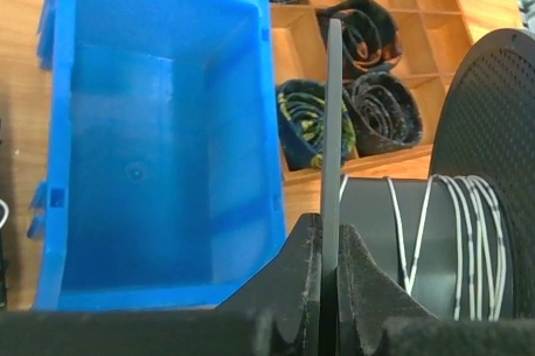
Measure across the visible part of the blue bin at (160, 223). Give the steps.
Real size ≈ 14.9 cm
Edges: (51, 125), (277, 133)
Apparent size = √((277 - 51)² + (133 - 125)²) = 226 px
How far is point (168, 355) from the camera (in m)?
0.03
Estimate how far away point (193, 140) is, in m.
0.46
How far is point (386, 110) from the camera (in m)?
0.55
